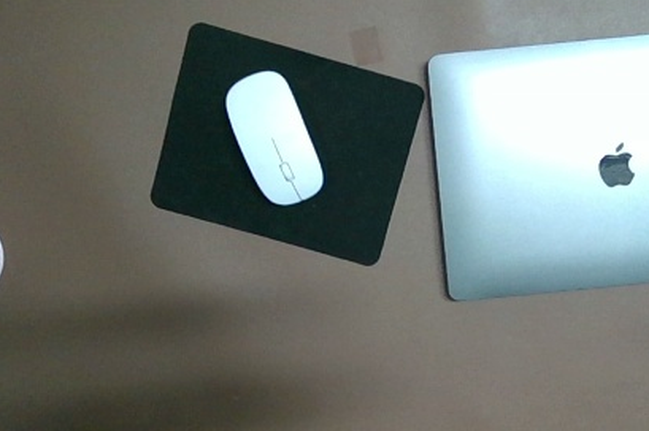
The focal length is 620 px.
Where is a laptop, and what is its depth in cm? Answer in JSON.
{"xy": [602, 162], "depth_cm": 52.5}
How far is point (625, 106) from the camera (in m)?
0.519
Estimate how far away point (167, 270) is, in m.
0.547
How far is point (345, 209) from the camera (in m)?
0.539
